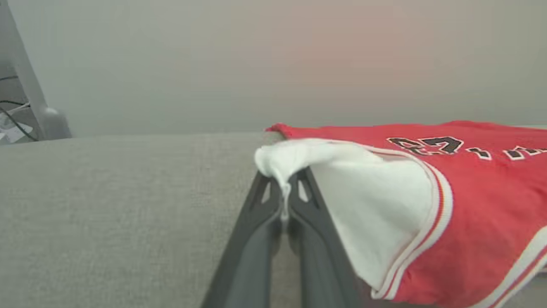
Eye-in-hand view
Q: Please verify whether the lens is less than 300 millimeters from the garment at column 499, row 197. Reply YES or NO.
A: YES
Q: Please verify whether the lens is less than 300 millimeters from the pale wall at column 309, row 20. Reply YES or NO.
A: NO
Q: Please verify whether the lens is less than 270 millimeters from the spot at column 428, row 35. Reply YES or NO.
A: NO
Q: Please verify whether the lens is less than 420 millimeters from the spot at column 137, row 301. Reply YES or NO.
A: YES
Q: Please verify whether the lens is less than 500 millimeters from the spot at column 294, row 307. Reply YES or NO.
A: YES
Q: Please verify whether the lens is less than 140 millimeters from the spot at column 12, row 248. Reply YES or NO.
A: NO
